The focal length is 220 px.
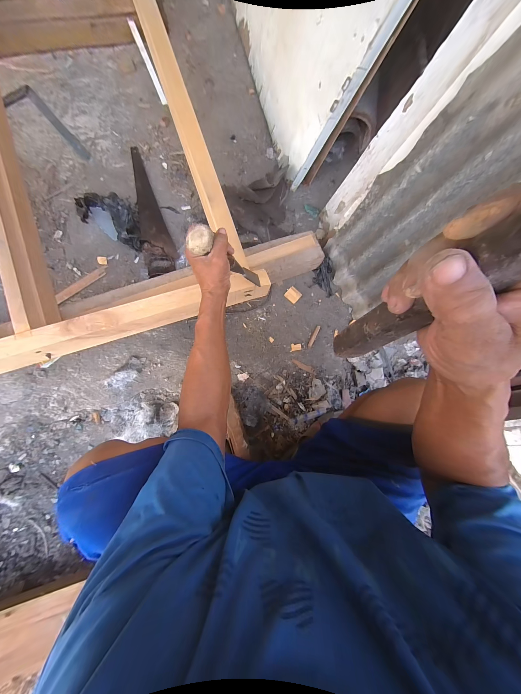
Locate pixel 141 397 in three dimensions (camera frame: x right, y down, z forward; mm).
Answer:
(-356, 151, 663)

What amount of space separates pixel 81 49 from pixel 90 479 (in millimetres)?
1352

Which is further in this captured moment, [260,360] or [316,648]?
[260,360]

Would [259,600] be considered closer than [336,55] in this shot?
Yes

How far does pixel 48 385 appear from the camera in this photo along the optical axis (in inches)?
25.98

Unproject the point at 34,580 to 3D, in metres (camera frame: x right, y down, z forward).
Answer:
(-0.610, 0.631, 0.600)

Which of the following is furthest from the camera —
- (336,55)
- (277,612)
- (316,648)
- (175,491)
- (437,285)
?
(336,55)

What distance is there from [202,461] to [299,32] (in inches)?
41.03

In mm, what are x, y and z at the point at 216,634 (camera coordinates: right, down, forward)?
(-33, 211, 163)

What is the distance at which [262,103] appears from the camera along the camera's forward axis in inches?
31.73

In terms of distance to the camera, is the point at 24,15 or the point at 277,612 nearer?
the point at 277,612

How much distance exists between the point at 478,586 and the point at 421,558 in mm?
41

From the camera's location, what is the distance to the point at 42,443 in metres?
0.650

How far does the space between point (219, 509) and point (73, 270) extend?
0.837 metres

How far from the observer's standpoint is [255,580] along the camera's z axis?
21.4 cm

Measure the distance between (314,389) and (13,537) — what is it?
0.946 m

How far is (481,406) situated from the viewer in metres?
0.185

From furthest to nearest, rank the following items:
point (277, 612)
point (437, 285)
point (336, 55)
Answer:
point (336, 55) > point (277, 612) > point (437, 285)

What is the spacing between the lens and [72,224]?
0.738 metres

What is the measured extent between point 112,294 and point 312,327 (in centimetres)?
61.8

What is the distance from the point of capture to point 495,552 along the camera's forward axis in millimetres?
193

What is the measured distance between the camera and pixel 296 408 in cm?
72.0

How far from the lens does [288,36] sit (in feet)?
2.054
